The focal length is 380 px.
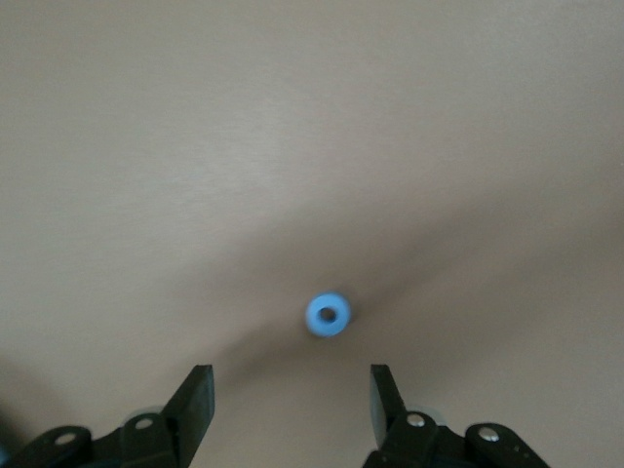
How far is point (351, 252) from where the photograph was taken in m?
0.227

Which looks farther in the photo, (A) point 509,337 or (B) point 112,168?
(A) point 509,337

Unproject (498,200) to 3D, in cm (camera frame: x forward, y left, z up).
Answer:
(23.2, -11.3, 2.3)

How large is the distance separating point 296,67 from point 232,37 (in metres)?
0.040

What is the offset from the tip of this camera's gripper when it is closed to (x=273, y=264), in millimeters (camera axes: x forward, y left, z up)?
(59, 14, 47)

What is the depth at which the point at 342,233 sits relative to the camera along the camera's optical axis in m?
0.225

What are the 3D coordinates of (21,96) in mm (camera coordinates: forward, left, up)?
(205, 161, 78)

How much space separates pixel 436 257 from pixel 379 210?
0.046 meters

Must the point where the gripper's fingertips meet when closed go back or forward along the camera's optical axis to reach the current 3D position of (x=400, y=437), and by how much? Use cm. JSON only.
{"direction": "back", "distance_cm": 6.1}

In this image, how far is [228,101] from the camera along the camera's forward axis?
0.704 ft

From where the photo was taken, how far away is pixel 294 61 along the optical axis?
0.709 ft

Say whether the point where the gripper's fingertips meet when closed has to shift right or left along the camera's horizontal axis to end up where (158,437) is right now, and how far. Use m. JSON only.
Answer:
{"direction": "left", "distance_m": 0.033}

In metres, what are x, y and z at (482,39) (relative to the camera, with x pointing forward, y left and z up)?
(0.224, -0.100, 0.119)

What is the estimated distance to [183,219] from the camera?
21.7cm

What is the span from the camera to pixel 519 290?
0.237m

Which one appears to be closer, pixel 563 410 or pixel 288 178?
pixel 288 178

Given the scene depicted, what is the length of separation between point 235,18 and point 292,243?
132 millimetres

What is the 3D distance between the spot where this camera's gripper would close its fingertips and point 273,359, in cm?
6.6

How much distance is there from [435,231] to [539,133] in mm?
89

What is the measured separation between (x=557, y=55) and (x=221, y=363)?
27.6 cm

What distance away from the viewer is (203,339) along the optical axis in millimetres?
223

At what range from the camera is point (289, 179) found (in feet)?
0.724

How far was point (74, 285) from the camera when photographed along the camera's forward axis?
0.706 feet

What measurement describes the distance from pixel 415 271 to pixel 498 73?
0.130m
